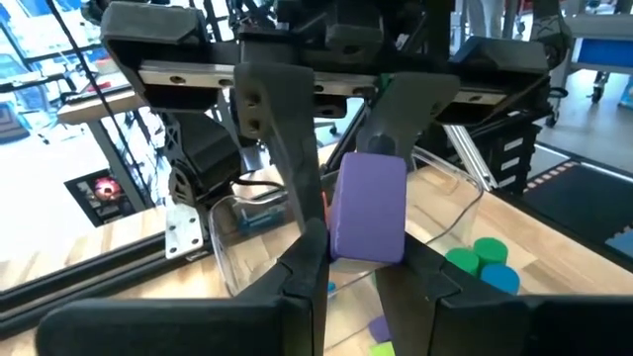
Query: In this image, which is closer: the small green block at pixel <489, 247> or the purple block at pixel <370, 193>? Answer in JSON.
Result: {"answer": "purple block"}
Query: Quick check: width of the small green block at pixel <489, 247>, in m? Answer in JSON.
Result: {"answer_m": 0.029}
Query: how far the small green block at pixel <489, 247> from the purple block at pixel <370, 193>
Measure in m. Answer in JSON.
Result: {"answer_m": 0.278}
